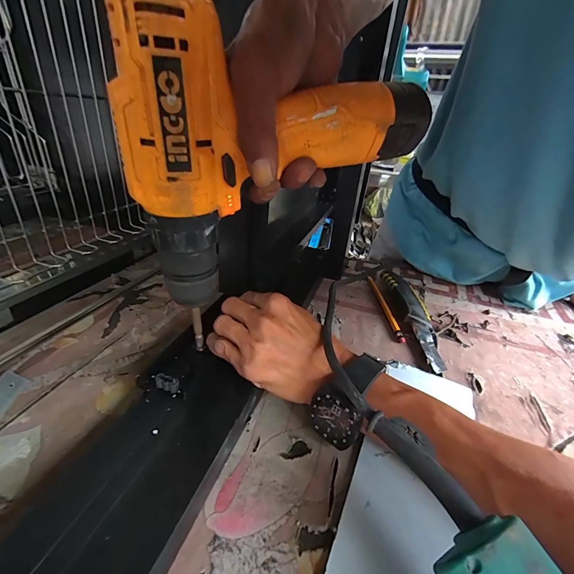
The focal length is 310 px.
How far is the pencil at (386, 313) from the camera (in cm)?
41.4
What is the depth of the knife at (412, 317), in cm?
39.1
